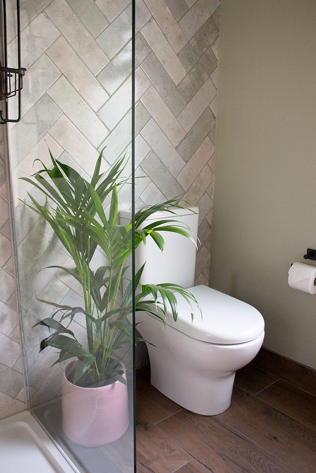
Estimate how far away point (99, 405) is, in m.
1.30
